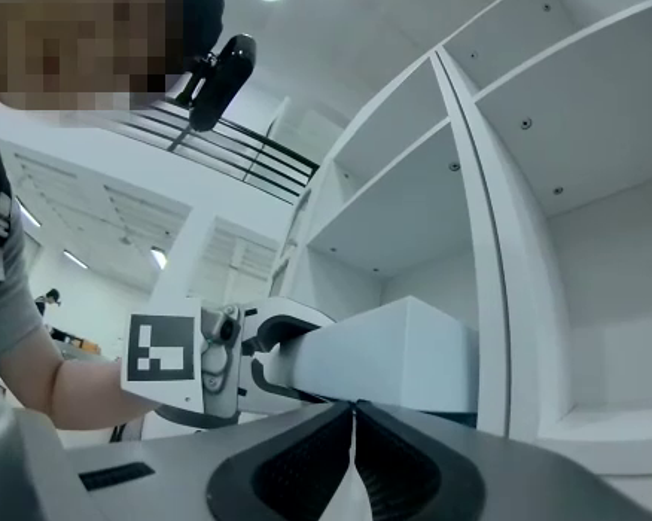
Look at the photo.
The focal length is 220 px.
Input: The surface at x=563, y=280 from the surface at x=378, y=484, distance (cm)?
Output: My estimate is 34.5 centimeters.
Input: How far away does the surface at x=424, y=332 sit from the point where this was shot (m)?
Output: It's about 0.109 meters away.
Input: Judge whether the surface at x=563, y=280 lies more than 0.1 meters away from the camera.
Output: yes
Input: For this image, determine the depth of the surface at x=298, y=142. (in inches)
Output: The camera is 126.5 inches from the surface at x=298, y=142.
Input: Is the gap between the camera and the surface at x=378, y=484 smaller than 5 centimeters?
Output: no
